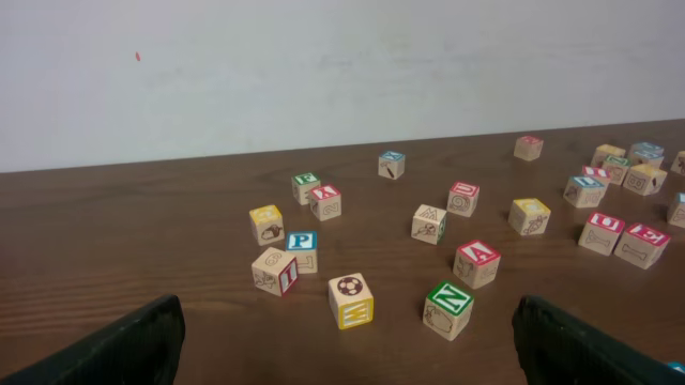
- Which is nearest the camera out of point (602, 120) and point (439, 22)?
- Point (439, 22)
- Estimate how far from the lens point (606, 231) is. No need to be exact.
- 354 mm
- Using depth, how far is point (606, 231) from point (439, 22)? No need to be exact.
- 389 mm
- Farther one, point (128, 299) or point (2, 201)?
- Point (2, 201)
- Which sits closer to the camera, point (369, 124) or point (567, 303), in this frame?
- Point (567, 303)
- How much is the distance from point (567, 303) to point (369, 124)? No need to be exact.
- 414 mm
